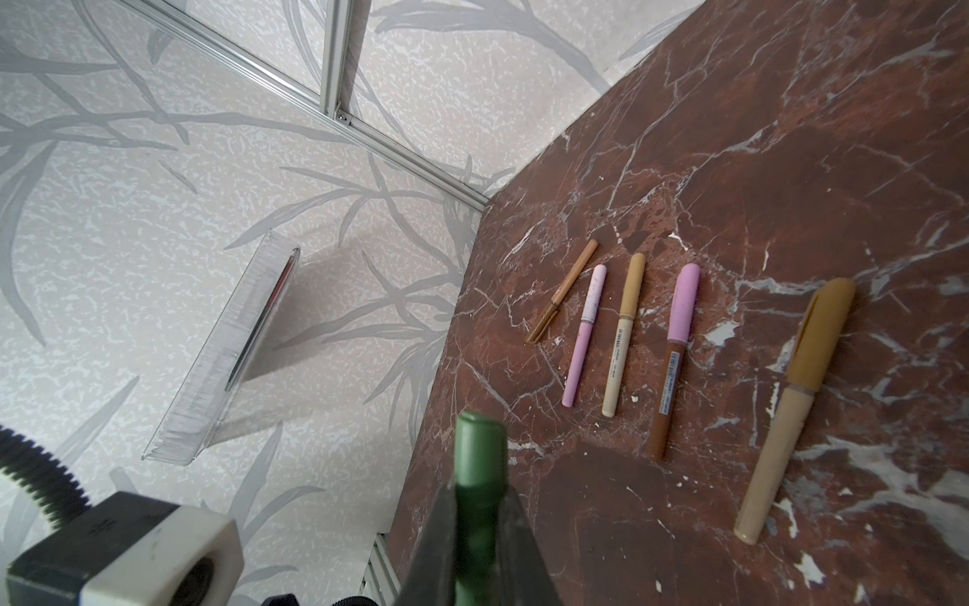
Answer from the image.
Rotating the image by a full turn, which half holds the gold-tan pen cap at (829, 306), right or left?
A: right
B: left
A: right
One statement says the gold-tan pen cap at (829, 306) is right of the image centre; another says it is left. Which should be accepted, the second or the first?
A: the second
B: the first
B: the first
